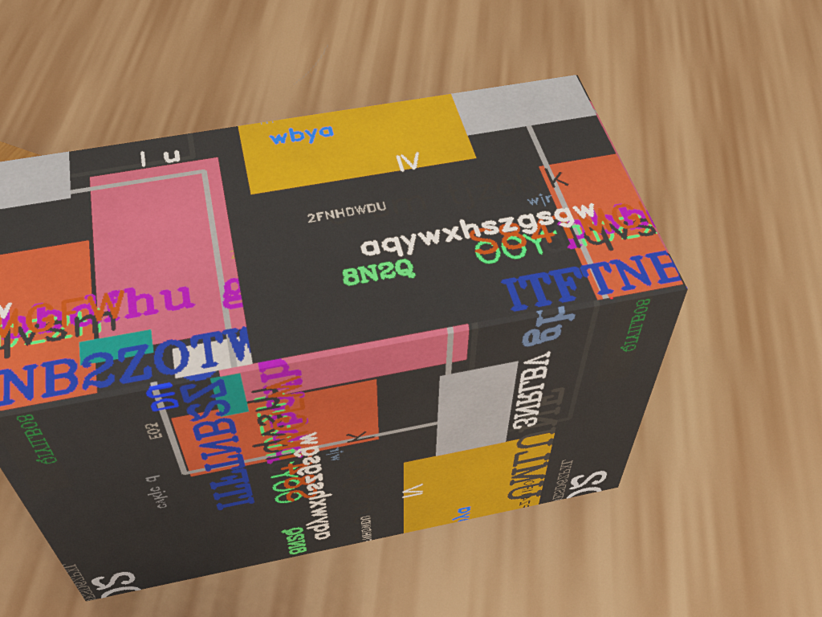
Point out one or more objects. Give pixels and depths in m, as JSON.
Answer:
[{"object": "box", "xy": [323, 330], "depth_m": 0.184}]

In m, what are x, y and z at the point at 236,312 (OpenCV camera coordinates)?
(-0.032, 0.001, 0.186)

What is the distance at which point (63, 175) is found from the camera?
8.18 inches

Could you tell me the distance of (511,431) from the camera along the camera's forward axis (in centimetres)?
21.8

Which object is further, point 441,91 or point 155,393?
point 441,91

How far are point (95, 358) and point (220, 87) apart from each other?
187mm

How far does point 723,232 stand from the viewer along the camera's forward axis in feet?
1.01

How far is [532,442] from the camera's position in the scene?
0.736ft

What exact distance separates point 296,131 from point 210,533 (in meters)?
0.09

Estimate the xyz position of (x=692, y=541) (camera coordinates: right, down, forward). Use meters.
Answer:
(0.068, 0.056, 0.246)

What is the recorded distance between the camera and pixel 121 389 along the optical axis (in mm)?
176

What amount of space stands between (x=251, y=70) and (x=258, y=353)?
0.20 meters

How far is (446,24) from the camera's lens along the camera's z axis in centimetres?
36.9

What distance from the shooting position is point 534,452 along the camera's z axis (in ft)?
0.75

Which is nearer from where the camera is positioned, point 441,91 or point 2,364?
point 2,364

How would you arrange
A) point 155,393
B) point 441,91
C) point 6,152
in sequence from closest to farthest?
point 155,393 < point 6,152 < point 441,91

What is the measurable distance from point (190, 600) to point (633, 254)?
129 millimetres

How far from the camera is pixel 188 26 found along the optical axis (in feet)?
1.21
